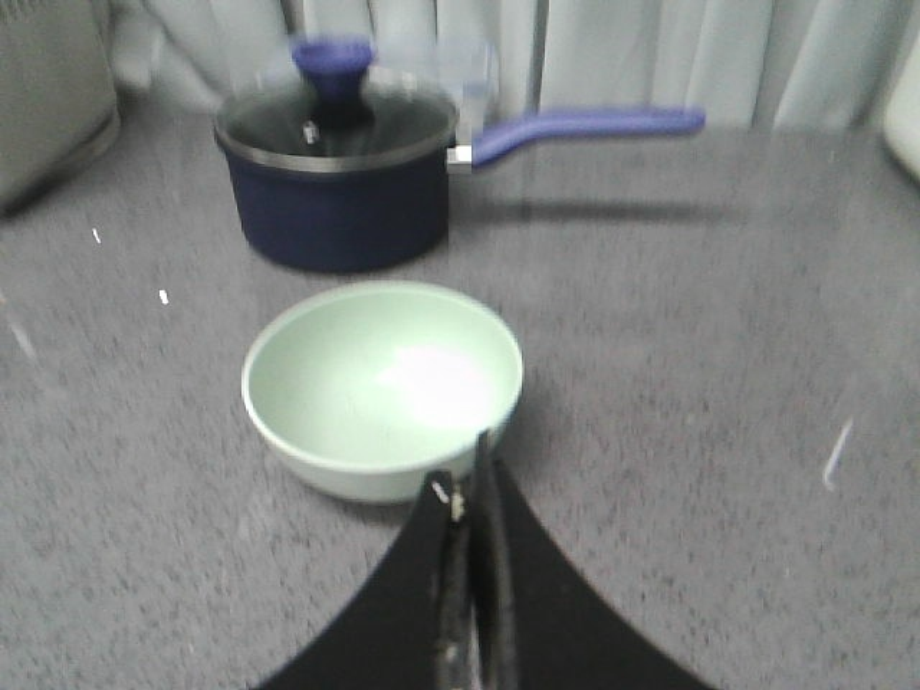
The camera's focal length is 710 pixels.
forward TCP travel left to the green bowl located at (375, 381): 26.8 cm.
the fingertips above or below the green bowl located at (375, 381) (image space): Below.
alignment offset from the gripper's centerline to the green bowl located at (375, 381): 5.0 cm to the left, then 9.9 cm down.
